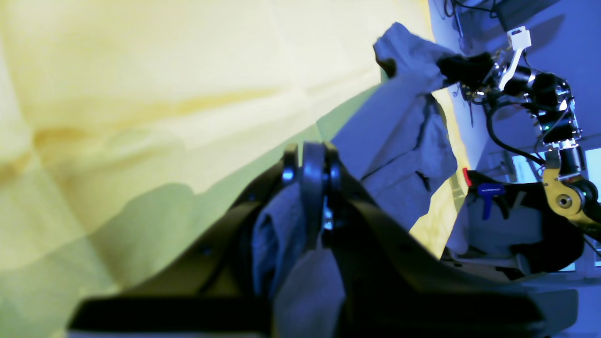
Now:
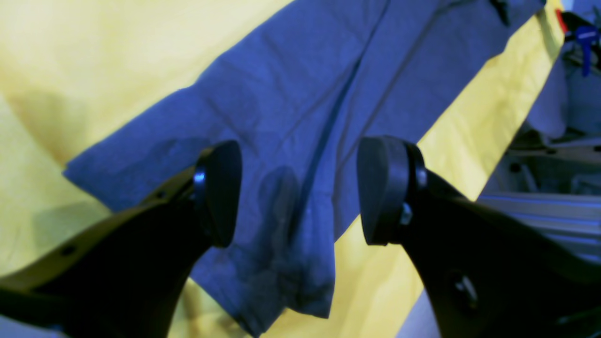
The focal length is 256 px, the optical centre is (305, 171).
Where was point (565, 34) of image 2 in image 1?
[469, 187]
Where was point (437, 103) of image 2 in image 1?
hidden
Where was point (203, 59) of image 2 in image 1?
hidden
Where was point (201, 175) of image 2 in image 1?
moved
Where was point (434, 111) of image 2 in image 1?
hidden
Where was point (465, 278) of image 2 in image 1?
on the gripper
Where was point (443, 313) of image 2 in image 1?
on the gripper
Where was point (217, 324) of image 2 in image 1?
out of view
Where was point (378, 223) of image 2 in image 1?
on the gripper
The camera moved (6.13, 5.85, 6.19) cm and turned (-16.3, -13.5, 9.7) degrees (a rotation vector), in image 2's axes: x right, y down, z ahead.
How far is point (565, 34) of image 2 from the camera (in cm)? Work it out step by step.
In image 1: (469, 187)
Lens distortion: too large to triangulate
Depth ≈ 52.0 cm
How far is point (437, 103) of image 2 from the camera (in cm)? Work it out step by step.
In image 1: hidden, so can't triangulate
Depth ≈ 26.5 cm
